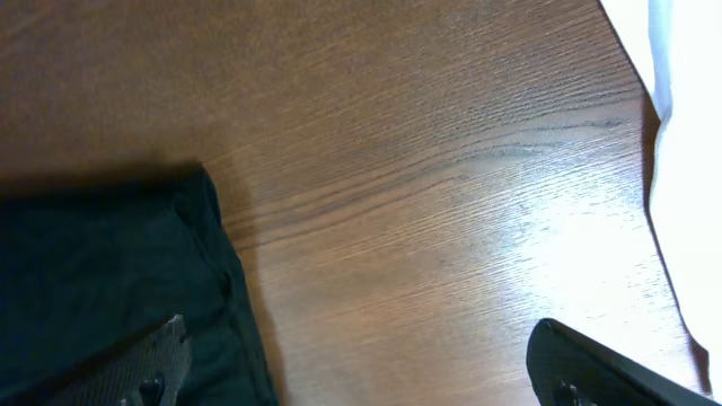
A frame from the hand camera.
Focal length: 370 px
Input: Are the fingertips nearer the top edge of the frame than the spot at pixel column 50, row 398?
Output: Yes.
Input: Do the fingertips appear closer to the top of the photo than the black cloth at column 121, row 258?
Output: No.
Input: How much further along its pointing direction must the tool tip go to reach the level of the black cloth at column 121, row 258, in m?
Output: Estimated 0.142 meters.
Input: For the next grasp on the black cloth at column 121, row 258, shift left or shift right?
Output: Looks like left.
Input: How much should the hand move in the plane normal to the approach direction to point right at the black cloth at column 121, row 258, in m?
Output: You'd move 0.167 meters to the left and 0.071 meters down.
